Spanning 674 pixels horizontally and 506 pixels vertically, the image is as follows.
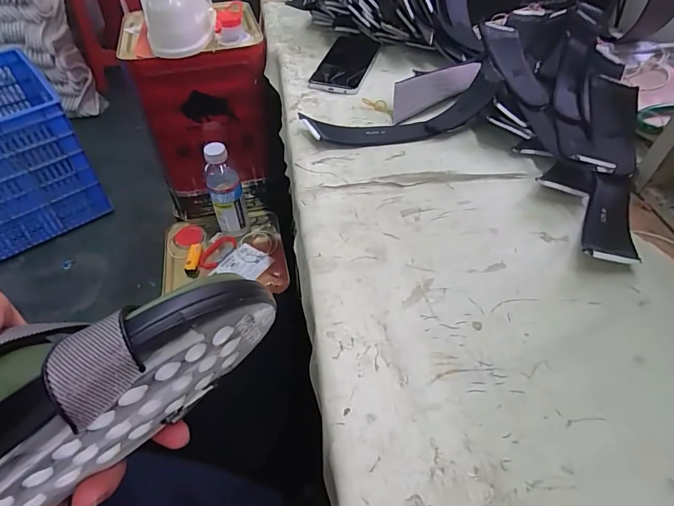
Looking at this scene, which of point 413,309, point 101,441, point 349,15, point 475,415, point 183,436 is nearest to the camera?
point 101,441

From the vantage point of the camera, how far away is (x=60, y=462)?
0.183 metres

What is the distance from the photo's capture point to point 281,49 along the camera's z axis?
0.678m

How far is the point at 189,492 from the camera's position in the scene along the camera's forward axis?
1.210 feet

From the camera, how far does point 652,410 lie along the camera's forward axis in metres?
0.290

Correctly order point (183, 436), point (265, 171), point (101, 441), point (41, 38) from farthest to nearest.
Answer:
1. point (41, 38)
2. point (265, 171)
3. point (183, 436)
4. point (101, 441)

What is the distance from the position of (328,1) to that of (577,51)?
0.388 metres

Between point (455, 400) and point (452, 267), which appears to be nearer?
point (455, 400)

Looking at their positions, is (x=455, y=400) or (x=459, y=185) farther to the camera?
(x=459, y=185)

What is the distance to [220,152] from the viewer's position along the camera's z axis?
2.436 feet

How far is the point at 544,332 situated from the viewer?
32.7cm

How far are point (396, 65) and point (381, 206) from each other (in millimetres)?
336

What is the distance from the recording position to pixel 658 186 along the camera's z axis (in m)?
0.430

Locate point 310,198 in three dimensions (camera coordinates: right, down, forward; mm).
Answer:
(-28, -57, 432)

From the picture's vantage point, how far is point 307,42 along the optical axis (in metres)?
0.709

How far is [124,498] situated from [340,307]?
22.1cm

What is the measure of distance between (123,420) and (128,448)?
1.54 inches

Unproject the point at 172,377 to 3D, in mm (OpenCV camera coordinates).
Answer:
(-81, 61, 200)

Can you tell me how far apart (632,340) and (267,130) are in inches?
25.93

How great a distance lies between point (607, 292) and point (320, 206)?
0.270 m

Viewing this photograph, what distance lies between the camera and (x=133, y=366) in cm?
17.7

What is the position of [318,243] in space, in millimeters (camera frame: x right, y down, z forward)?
(-18, -9, 393)

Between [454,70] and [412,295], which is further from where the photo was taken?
[454,70]
